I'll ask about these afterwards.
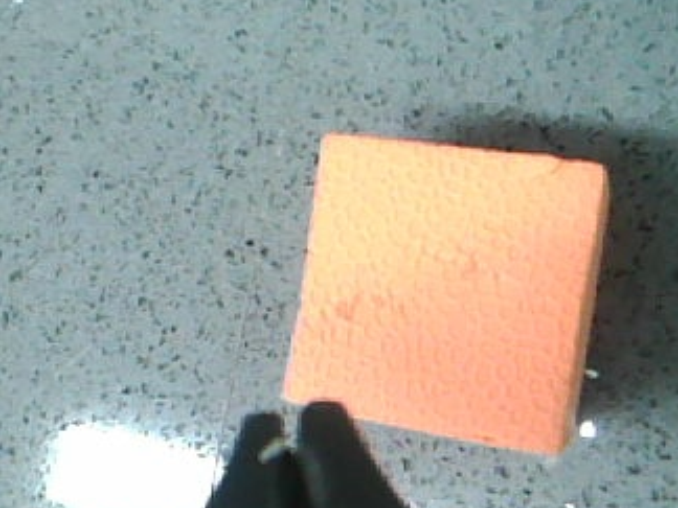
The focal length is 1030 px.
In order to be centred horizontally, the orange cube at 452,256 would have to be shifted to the left.
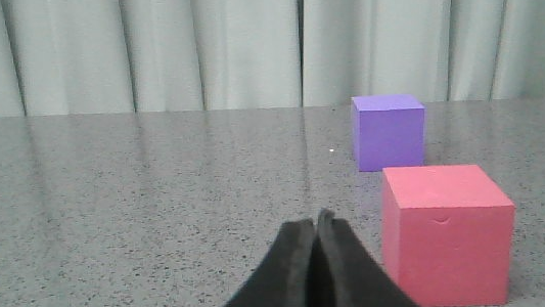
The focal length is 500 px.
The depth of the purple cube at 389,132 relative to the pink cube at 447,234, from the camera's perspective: farther.
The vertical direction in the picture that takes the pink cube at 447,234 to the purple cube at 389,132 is up.
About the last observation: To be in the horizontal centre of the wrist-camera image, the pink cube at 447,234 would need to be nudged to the left.
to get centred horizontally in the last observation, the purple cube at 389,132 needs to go left.
